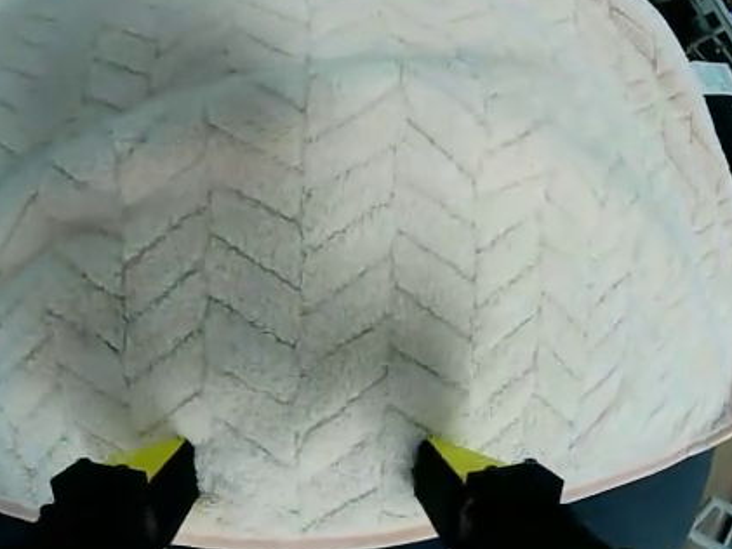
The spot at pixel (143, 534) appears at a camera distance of 52mm.
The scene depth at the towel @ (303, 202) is 96mm.
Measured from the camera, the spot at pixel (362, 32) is 105mm away.
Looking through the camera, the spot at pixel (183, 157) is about 90mm away.
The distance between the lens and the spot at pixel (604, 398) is 114mm.
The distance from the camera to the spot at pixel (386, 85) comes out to 104mm.
